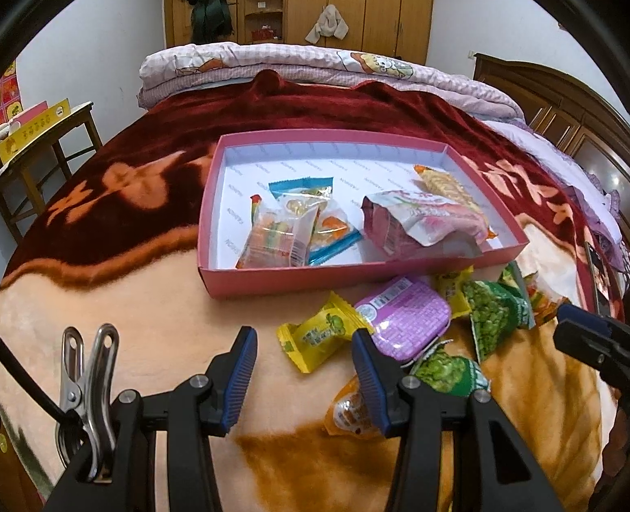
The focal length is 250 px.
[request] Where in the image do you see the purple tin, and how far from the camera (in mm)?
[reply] column 404, row 318, 132 mm
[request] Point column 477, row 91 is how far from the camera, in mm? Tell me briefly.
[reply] Depth: 855 mm.
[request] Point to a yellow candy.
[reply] column 321, row 330
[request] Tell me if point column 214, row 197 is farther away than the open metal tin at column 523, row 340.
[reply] I don't see the open metal tin anywhere in the frame.
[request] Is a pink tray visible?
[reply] Yes.
